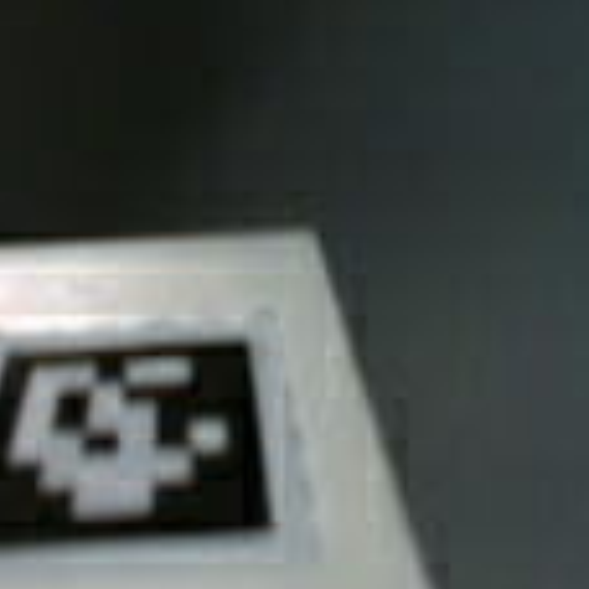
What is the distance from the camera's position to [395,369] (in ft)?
0.422

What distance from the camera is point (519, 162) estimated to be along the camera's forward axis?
4.90 inches

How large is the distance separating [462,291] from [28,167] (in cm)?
6.6

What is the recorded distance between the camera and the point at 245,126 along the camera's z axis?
117 mm

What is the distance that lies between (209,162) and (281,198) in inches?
0.44

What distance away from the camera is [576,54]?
0.122 metres

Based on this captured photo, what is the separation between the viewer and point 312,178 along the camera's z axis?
12.0 centimetres

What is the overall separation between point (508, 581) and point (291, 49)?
6.4cm

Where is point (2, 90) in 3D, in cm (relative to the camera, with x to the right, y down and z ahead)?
(-4.1, -1.6, 11.0)

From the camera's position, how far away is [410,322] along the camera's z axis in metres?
0.127

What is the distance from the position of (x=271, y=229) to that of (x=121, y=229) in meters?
0.022

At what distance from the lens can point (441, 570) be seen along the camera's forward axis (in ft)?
0.452

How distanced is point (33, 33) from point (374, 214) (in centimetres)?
5.1

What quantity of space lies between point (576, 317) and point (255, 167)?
5.2 centimetres

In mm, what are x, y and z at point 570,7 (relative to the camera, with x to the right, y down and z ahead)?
(39, -23, 120)

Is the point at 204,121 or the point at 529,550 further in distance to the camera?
the point at 529,550

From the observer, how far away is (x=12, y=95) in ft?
0.364

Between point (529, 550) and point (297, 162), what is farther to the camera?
point (529, 550)

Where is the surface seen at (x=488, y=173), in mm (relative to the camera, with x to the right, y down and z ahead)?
(28, -10, 124)

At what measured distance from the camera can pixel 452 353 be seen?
12.9 cm
